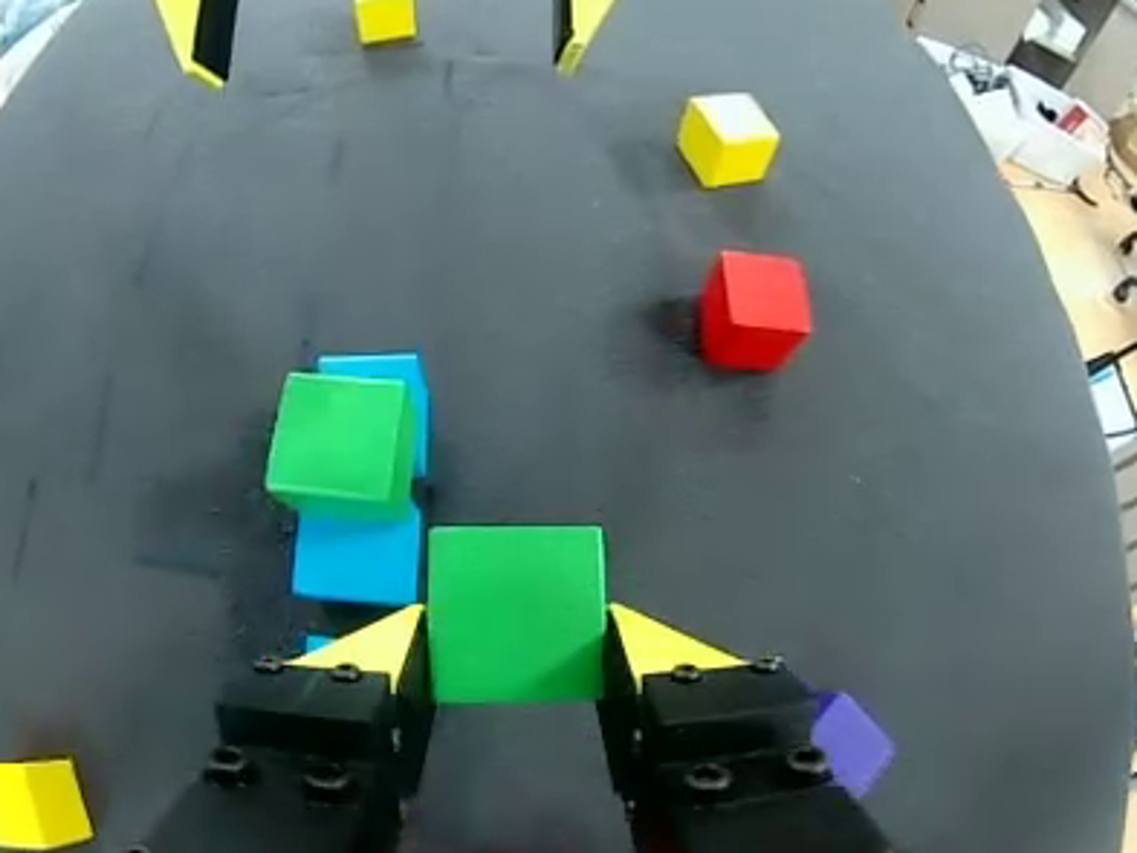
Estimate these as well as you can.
Prompt: Is the red cube @ <753, 310> sitting left or right of the green cube @ <516, 588> in the photo?
Response: Right

Prompt: Given the yellow cube @ <727, 137>, is the green cube @ <516, 588> left or right of it in the image?
Response: Left

Prompt: Toward the green cube @ <516, 588>, does the yellow cube @ <727, 137> need to move up or down in the image?
Response: Down

